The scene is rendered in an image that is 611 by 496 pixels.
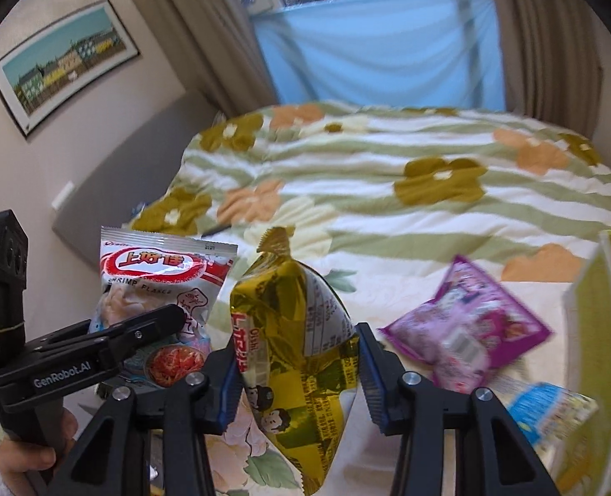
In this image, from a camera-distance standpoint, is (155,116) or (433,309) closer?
(433,309)

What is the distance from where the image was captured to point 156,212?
88.3cm

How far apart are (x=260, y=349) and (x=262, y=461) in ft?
0.781

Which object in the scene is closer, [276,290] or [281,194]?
[276,290]

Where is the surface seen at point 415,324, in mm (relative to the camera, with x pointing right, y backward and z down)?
(101, -209, 68)

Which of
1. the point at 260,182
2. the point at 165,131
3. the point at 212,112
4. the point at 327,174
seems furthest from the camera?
the point at 212,112

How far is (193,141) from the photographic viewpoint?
1.037m

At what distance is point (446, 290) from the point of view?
214 mm

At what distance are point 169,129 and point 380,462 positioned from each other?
147.5 centimetres

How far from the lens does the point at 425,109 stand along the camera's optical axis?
947 mm

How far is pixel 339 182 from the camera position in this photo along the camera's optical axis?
774 mm

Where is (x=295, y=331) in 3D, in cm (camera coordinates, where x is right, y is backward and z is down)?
(-0.4, -9.2, 3.1)

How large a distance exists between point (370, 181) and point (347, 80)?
0.882 m

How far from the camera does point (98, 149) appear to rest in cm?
82.8

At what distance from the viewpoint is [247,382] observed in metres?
0.088

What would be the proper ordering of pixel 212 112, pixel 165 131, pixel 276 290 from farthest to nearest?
1. pixel 212 112
2. pixel 165 131
3. pixel 276 290

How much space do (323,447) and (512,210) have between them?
2.277 ft

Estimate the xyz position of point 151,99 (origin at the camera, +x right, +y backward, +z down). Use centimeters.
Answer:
(-85.6, -106.4, -85.8)

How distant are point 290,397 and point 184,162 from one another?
1.113 meters

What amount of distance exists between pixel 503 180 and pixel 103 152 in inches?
61.57

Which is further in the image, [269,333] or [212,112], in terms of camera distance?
[212,112]

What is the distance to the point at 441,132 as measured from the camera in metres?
0.752

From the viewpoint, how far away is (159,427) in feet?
0.183
